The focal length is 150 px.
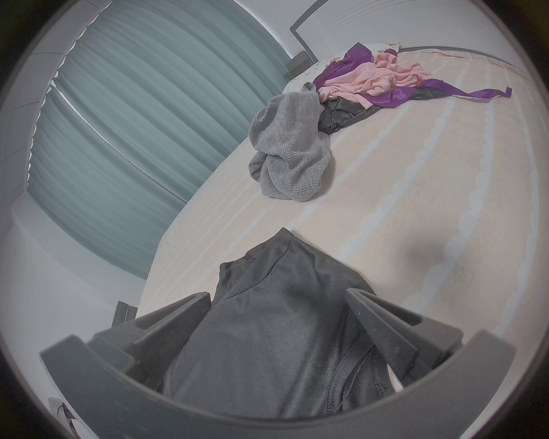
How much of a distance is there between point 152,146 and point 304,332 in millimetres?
1616

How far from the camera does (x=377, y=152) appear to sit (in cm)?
16.9

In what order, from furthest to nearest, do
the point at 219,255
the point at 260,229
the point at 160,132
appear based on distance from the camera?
the point at 160,132 → the point at 219,255 → the point at 260,229

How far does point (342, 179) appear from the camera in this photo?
0.612 ft

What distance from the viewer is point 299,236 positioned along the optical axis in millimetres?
183

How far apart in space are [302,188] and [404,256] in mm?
132

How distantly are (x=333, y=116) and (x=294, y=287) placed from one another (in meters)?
0.317

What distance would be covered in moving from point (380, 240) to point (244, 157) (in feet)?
2.063

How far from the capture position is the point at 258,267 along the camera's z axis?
7.21 inches

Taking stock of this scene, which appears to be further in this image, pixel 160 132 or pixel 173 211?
pixel 173 211

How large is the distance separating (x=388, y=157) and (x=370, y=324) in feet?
0.628

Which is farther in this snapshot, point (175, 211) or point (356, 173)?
point (175, 211)

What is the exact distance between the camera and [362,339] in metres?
0.081

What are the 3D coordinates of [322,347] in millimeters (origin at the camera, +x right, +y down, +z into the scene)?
(41, 105, 96)

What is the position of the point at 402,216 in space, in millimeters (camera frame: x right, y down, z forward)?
(121, -3, 113)

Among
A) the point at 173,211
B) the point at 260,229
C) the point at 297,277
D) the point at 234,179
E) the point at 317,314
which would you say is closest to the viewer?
the point at 317,314

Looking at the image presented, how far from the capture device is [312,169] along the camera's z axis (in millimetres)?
178

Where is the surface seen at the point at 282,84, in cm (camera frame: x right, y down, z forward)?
(8.3, -129.0, 109.9)

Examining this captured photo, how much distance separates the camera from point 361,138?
205 millimetres

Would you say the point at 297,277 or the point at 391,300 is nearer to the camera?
the point at 391,300

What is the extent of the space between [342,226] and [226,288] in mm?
182

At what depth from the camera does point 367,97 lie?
0.702ft

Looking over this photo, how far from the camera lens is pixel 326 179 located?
0.207 m
